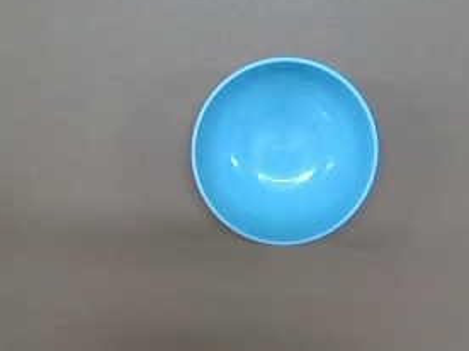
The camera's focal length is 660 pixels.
Question: Does the width of the blue bowl at (x=286, y=138) exceed 9.6 in?
Answer: No.

Question: I'd like the distance from the camera to the blue bowl at (x=286, y=138). Round it. Tell me briefly.
Answer: Approximately 20 in.

